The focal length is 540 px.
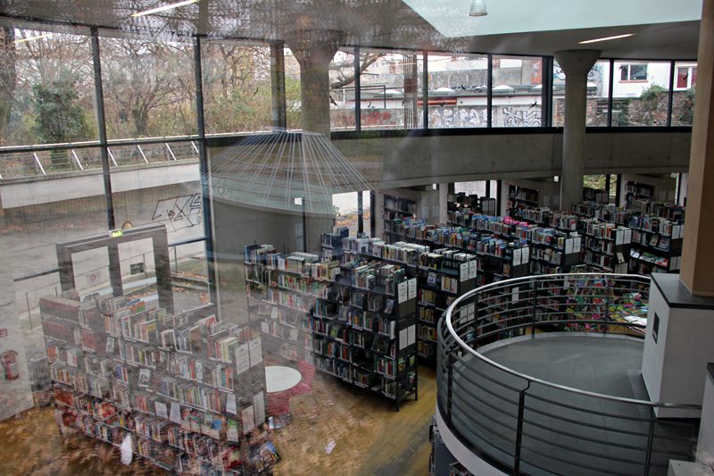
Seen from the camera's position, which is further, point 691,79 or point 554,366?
point 691,79

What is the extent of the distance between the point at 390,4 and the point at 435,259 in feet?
13.4

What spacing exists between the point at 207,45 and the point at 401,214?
16.0ft

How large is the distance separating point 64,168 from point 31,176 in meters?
0.45

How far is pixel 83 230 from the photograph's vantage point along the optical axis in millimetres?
7570

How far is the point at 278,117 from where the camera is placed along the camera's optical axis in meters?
9.48

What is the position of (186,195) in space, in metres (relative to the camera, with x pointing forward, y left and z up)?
(8.69, 2.72, 0.68)

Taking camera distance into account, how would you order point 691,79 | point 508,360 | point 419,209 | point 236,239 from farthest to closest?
point 691,79 > point 419,209 > point 236,239 > point 508,360

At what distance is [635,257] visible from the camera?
878cm

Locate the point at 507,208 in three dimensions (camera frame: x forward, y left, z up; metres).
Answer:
(13.02, -3.59, 0.70)

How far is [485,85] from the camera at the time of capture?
11.8 meters

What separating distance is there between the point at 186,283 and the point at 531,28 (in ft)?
22.0

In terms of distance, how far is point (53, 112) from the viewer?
7.25m

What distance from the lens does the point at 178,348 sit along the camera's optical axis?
502 cm

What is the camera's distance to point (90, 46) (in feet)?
24.7

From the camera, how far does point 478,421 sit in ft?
11.2

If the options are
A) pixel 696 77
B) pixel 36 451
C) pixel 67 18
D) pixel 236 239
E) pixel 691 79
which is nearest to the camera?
pixel 696 77

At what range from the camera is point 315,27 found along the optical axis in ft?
29.2

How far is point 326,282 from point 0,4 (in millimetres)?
5265

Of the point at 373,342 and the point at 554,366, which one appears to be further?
the point at 373,342

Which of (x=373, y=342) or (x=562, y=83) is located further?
(x=562, y=83)

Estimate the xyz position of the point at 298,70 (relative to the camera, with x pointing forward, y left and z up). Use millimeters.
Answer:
(9352, 1003, 2880)

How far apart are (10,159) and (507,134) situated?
9.44 metres
